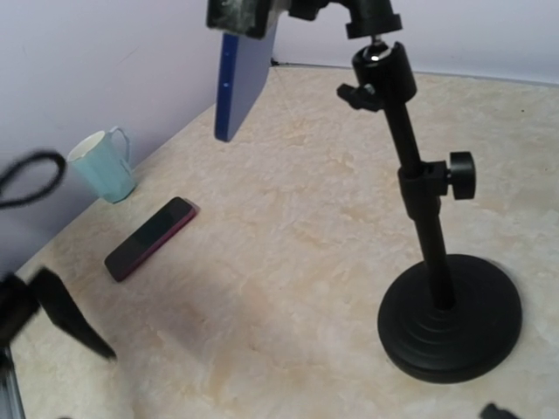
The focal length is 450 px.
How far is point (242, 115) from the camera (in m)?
0.25
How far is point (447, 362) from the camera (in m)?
0.29
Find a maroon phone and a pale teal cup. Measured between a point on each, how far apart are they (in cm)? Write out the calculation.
Maroon phone: at (150, 237), depth ≈ 60.5 cm
Pale teal cup: at (103, 164), depth ≈ 71.0 cm
Gap in the image plane ≈ 16.0 cm
Depth gap = 71.0 - 60.5 = 10.5 cm
Distance = √(gap in the image plane² + depth gap²) = √(16.0² + 10.5²) = 19.1 cm
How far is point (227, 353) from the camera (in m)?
0.41
